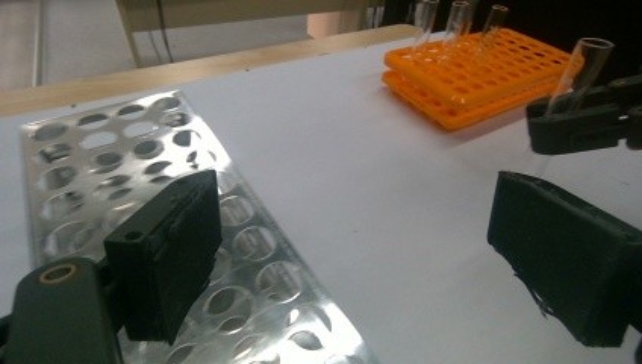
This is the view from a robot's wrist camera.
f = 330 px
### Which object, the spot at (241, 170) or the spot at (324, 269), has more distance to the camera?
spot at (241, 170)

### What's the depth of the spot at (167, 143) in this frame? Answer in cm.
20.1

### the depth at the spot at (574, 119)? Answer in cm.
17.6

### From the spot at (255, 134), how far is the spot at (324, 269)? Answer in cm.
16.6

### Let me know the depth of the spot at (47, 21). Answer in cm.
214.4

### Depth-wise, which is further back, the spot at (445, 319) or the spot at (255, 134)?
spot at (255, 134)

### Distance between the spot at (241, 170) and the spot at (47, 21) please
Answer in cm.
272.9

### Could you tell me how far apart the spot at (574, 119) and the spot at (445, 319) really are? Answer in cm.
13.9

